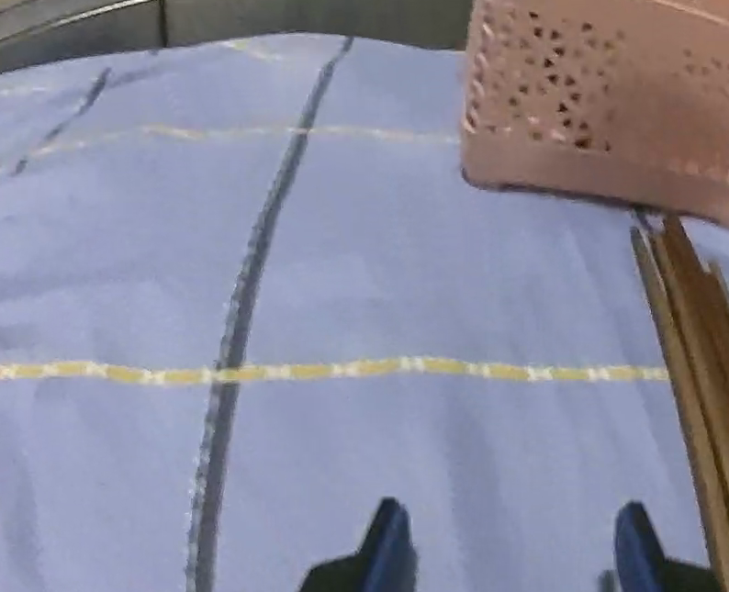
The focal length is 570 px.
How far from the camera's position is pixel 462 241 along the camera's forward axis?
0.219m

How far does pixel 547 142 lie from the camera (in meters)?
0.232

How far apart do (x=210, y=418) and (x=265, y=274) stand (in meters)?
0.060

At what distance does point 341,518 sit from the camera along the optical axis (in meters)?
0.136

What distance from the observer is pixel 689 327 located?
18.4 cm

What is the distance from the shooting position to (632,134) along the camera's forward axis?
0.222 meters

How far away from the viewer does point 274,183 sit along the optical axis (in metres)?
0.245

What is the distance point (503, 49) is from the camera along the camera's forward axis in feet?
0.677

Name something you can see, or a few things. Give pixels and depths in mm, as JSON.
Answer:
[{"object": "pink perforated basket", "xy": [640, 82], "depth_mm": 205}]

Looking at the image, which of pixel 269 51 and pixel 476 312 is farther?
pixel 269 51

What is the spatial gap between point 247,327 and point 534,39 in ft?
0.495

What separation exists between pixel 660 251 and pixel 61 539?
24.3 centimetres

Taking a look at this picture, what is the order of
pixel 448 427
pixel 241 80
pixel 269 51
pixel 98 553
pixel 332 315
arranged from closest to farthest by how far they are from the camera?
pixel 98 553 → pixel 448 427 → pixel 332 315 → pixel 241 80 → pixel 269 51

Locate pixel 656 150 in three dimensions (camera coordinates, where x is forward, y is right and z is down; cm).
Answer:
(22.5, 12.5, -7.0)

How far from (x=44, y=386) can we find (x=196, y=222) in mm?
89

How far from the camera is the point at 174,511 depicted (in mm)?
137

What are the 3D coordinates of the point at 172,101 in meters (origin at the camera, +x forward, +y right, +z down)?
(0.316, -0.121, -0.118)

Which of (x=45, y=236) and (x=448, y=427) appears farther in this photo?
(x=45, y=236)
